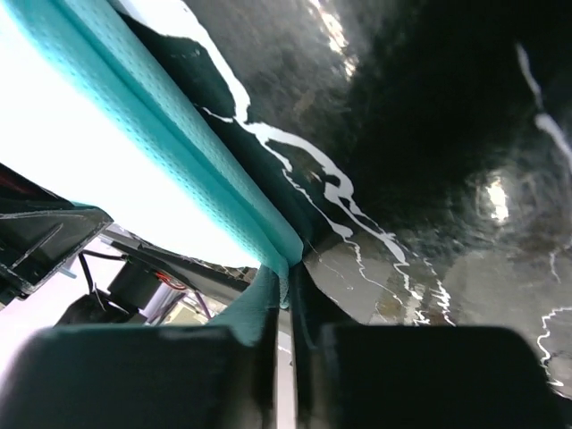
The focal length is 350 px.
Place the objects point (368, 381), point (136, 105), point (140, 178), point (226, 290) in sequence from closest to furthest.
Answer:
point (368, 381) → point (136, 105) → point (140, 178) → point (226, 290)

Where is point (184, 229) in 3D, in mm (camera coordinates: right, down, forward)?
(-49, 5, 164)

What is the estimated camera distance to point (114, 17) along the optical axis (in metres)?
0.07

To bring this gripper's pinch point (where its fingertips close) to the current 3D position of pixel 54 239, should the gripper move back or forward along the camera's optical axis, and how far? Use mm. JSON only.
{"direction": "forward", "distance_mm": 114}

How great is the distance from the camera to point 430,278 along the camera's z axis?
0.328ft

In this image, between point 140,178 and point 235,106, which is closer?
point 235,106

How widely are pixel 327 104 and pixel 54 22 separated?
5.3 centimetres

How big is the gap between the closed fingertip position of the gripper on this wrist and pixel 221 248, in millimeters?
32

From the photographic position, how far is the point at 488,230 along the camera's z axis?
0.224 ft

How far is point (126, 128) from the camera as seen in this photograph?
0.08 metres

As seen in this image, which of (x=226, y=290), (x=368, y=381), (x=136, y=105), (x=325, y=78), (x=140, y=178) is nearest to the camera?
(x=368, y=381)

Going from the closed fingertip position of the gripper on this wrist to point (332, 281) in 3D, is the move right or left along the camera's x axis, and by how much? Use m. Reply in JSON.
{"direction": "right", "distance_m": 0.020}

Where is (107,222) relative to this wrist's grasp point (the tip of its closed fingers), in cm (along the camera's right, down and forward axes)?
(-13.9, -1.6, 11.9)

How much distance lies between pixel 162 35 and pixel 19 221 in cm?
25.9

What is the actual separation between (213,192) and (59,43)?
0.05m

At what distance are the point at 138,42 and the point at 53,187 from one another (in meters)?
0.22

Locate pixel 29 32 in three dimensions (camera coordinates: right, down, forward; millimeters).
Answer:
(-48, -35, 65)

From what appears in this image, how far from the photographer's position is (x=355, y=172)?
0.243 feet

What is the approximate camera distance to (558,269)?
0.222ft

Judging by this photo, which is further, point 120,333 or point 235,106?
point 235,106

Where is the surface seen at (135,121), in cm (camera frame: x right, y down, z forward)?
(-3.5, -2.2, 7.8)

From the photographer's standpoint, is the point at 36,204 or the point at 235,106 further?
the point at 36,204

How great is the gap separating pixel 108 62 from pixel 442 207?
74 mm

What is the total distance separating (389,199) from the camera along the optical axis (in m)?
0.08

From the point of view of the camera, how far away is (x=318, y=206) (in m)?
0.10

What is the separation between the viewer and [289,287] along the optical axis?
0.11 m

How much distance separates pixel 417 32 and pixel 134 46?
5.6 cm
